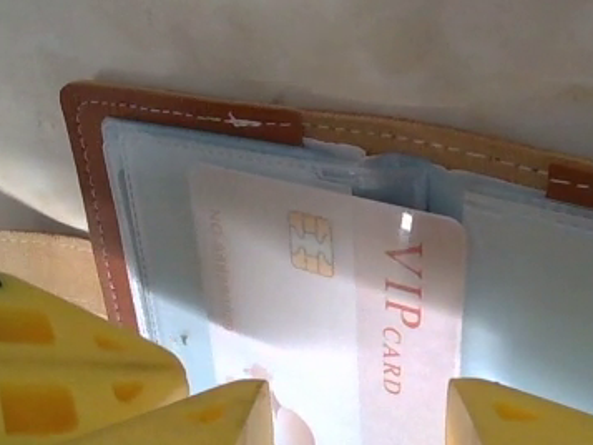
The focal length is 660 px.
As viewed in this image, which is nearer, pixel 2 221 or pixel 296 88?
pixel 296 88

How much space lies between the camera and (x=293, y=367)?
0.423 feet

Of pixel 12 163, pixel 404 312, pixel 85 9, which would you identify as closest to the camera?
pixel 404 312

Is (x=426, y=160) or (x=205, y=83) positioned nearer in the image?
(x=426, y=160)

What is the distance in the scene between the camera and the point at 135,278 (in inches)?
5.85

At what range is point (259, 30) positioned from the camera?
11.2 centimetres

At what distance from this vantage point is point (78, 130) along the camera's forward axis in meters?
0.14

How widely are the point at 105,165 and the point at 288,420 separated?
0.213ft

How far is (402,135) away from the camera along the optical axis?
4.14 inches

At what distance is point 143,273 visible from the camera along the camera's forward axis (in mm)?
145

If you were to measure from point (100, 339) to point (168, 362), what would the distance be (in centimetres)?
1.2

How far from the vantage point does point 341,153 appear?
0.362ft

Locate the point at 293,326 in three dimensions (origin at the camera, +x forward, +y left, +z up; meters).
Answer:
(0.124, 0.000, -0.019)

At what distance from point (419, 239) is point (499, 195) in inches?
0.57

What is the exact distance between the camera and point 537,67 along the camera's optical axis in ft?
0.30

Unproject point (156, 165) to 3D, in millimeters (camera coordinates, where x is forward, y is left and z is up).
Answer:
(128, 27, 11)

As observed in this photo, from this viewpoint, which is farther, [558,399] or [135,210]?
[135,210]

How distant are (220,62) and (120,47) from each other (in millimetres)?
24

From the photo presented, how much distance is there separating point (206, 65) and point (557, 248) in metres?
0.07

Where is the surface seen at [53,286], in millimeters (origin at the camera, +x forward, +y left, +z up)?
(180, 63, -16)

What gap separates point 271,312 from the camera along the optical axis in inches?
4.97

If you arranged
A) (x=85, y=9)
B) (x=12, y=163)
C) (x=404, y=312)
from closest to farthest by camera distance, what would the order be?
(x=404, y=312), (x=85, y=9), (x=12, y=163)
